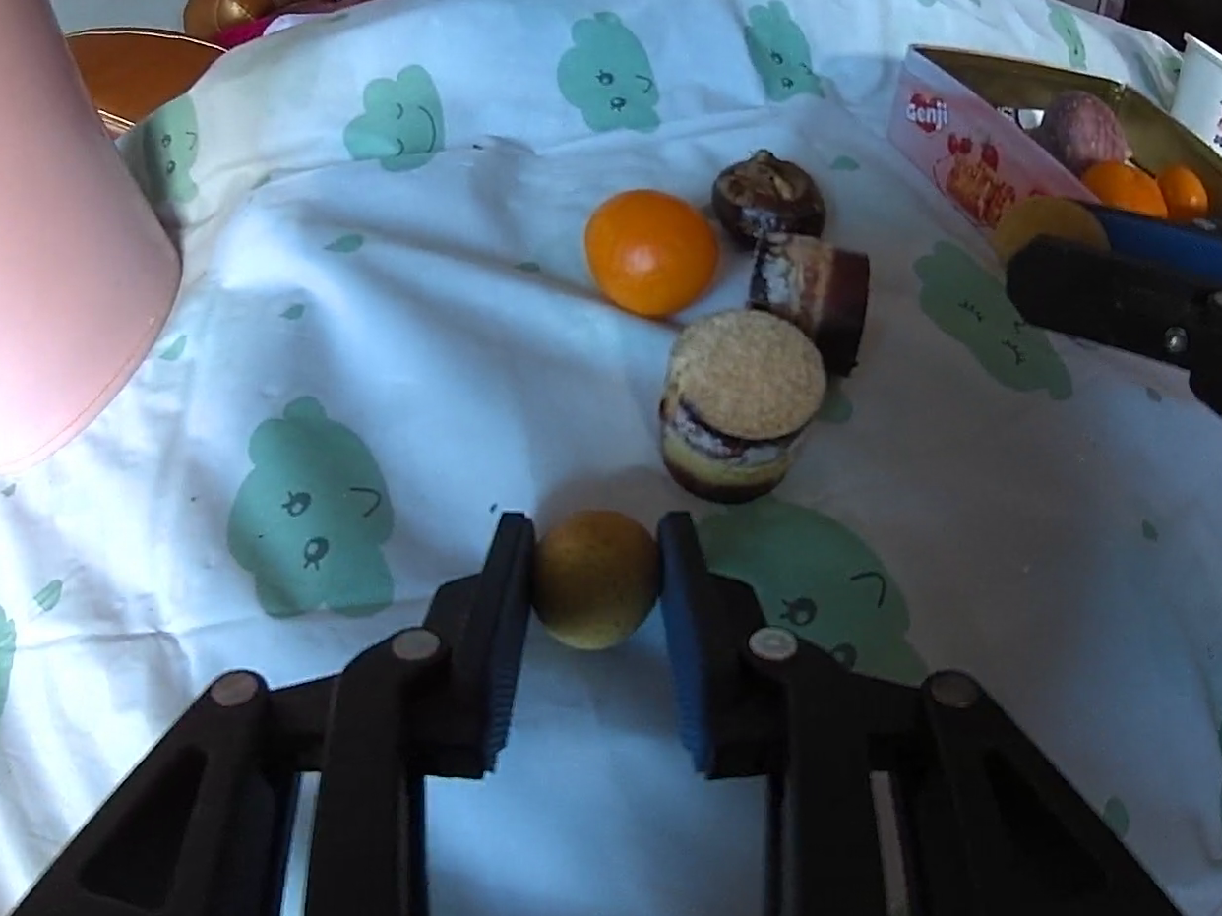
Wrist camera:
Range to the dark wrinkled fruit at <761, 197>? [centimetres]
About 18.0 centimetres.
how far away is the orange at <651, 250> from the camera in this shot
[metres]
About 0.155 metres.
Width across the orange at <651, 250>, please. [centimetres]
About 3.5 centimetres.
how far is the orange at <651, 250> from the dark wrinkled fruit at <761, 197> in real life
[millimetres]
About 52 millimetres.
